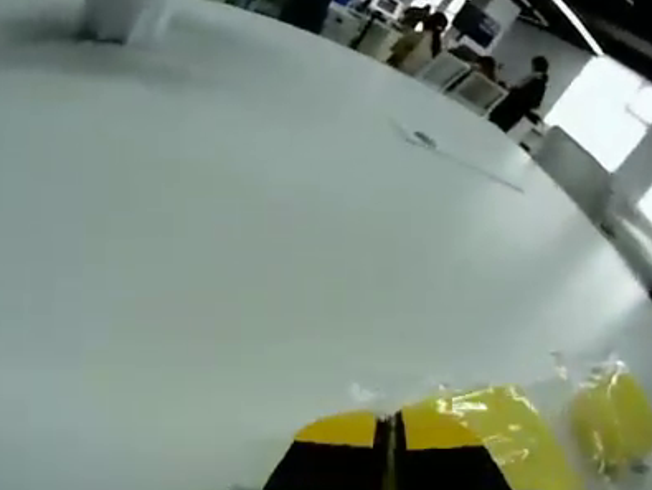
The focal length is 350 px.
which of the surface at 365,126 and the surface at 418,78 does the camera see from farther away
the surface at 418,78
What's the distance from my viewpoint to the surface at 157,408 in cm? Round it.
11cm
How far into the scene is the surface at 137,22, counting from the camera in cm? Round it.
31cm
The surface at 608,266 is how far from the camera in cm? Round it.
54cm
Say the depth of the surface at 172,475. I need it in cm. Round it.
9cm
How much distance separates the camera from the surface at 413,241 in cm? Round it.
27cm
